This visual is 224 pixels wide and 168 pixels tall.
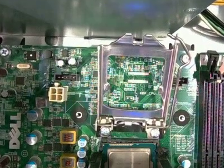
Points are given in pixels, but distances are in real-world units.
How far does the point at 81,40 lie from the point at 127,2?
8.4 centimetres

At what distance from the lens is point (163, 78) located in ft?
0.505

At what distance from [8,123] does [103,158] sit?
0.242ft

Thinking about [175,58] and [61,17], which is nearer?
[61,17]

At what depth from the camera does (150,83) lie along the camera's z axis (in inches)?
6.35

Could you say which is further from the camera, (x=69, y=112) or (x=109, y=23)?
(x=69, y=112)

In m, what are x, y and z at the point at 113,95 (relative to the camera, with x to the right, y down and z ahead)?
(0.001, 0.009, 0.162)

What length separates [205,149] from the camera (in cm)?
15.9

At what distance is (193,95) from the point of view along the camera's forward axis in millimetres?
162

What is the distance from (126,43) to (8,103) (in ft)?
0.323

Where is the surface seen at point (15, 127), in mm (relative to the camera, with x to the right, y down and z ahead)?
(-71, 32, 163)

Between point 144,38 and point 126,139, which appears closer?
point 144,38

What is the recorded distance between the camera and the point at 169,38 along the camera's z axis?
0.554ft

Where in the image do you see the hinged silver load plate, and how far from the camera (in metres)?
(103,83), 0.159 metres

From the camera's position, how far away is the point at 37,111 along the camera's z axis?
0.159 metres

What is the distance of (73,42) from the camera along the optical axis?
0.543 ft

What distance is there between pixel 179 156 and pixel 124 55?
8.6 cm

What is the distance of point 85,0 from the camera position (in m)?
0.088
